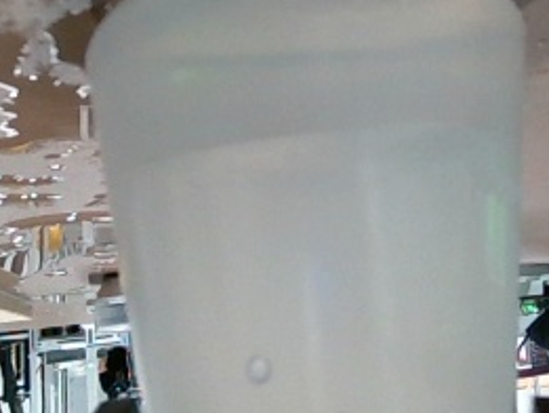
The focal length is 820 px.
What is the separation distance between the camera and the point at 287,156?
0.110 meters

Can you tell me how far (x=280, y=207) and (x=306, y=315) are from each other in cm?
1.5

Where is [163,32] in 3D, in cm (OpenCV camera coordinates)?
(-1.5, -2.4, 11.4)

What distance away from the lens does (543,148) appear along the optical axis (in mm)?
275

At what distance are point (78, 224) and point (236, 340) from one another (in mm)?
254

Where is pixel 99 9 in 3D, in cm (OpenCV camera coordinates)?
(-2.6, -3.0, 12.7)

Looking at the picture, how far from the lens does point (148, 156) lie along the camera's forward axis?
120mm

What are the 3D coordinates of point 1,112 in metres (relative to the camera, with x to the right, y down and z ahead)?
(-0.057, -0.020, 0.180)

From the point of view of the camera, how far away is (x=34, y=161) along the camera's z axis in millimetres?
230

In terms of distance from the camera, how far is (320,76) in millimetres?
108

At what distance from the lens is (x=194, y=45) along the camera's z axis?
112 mm

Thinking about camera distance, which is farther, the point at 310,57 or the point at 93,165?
the point at 93,165

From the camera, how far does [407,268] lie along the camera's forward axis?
0.371ft

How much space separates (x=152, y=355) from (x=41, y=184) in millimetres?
151

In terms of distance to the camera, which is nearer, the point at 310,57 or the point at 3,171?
the point at 310,57

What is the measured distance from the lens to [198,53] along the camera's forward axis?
11.2 cm

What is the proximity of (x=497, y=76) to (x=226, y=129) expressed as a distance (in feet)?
0.136

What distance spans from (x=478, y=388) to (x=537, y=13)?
0.066 meters

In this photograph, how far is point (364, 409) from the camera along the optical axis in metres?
0.113

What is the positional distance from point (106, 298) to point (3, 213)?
306 millimetres
